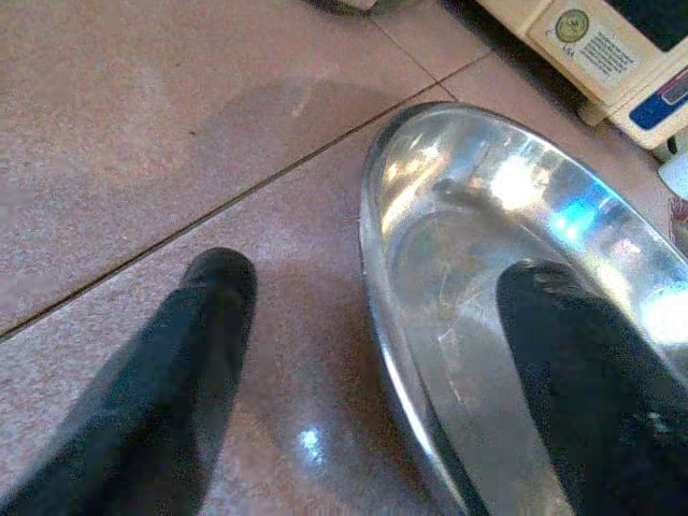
Operator: How much distance separates the camera from the surface at x=533, y=115?
Robot: About 28.5 centimetres
Operator: How far do you reckon the surface at x=559, y=276 is from the surface at x=534, y=389?
Robot: About 2.3 centimetres
Operator: Order the surface at x=535, y=348 and the surface at x=114, y=112 by distance to the camera: which is closest?
Robot: The surface at x=535, y=348
Operator: What depth would a depth sensor at the camera report for the surface at x=534, y=389?
Robot: About 8.1 centimetres
Operator: Tell me if the surface at x=604, y=16 is beyond 40 centimetres from the camera. Write 1 for yes and 0 for no.
Robot: 0
Operator: Please report the distance between the lens and the surface at x=559, y=276.
Robot: About 8.6 centimetres
Operator: From this vantage point, how far off is the surface at x=561, y=444?
Robot: About 7.1 centimetres
